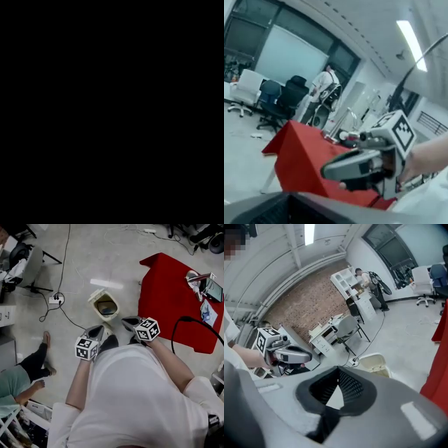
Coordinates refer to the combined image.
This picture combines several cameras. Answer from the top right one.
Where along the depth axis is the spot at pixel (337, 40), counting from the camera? 3.203 m.
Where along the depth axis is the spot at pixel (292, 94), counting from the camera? 2.035 m.
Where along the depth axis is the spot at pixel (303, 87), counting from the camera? 2.076 m.
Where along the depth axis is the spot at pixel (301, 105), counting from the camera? 2.687 m.
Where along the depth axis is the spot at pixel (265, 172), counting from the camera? 0.948 m.
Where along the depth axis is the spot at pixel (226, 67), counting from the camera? 1.703 m.
